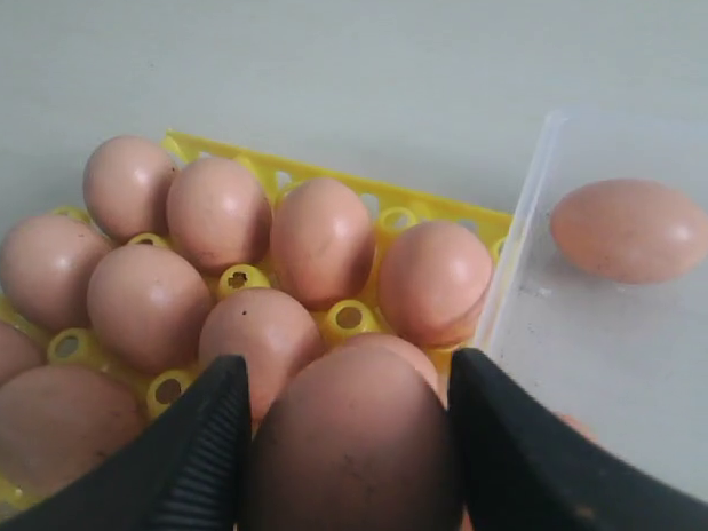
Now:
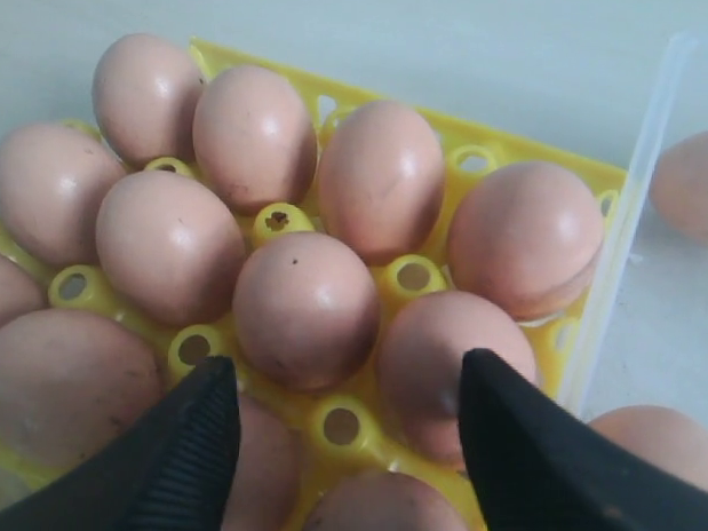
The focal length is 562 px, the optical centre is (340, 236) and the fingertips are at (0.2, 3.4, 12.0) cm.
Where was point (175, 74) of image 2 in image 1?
[151, 167]
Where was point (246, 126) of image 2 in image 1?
[210, 206]
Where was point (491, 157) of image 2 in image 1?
[411, 215]
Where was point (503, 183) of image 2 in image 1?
[410, 239]
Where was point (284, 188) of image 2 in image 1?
[243, 252]
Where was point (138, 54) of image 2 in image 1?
[121, 153]
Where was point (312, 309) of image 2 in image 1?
[261, 350]
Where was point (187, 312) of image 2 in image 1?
[161, 361]
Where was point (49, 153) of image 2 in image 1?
[49, 239]
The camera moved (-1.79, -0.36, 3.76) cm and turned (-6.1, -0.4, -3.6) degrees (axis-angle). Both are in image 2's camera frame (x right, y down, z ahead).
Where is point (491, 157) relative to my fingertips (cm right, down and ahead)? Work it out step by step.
Same point in image 1: (411, 215)
Lens distortion: small
With the camera's turn undone = (411, 215) rotated by (6.1, 0.4, 3.6) degrees = (419, 159)
Disparity in x = 419 − 491 = -72 px
Pixels from centre = 419 − 340 = 79 px
Depth = (focal length × move right − pixels from centre × move ahead) / disparity = (562 × (-1.79) − 79 × 3.76) / (-72) = (-1005.98 − 297.04) / (-72) = -1303.02 / (-72) = 18.1 cm
Right of the camera = (x − centre x) × depth / focal length = (491 − 340) × 18.1 / 562 = 4.9 cm
Down from the camera = (y − centre y) × depth / focal length = (157 − 236) × 18.1 / 562 = -2.5 cm
Offset = (right, down, depth) − fingertips = (4.9, -2.5, 18.1) − (0.2, 3.4, 12.0) = (4.7, -5.9, 6.1) cm
Would the fingertips close on that exact spot? no
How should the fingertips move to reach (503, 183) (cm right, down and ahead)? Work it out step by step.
Same point in image 1: (410, 239)
Lens distortion: small
With the camera's turn undone = (410, 239) rotated by (6.1, 0.4, 3.6) degrees = (416, 184)
Disparity in x = 416 − 503 = -87 px
Pixels from centre = 416 − 340 = 76 px
Depth = (focal length × move right − pixels from centre × move ahead) / disparity = (562 × (-1.79) − 76 × 3.76) / (-87) = (-1005.98 − 285.76) / (-87) = -1291.74 / (-87) = 14.8 cm
Right of the camera = (x − centre x) × depth / focal length = (503 − 340) × 14.8 / 562 = 4.3 cm
Down from the camera = (y − centre y) × depth / focal length = (183 − 236) × 14.8 / 562 = -1.4 cm
Offset = (right, down, depth) − fingertips = (4.3, -1.4, 14.8) − (0.2, 3.4, 12.0) = (4.1, -4.8, 2.8) cm
Would the fingertips close on that exact spot? no
